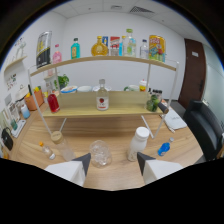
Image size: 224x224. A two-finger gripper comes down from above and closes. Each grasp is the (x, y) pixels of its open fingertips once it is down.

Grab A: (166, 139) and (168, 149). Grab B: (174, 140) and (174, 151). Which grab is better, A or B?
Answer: A

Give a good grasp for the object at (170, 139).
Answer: [[164, 141], [171, 147]]

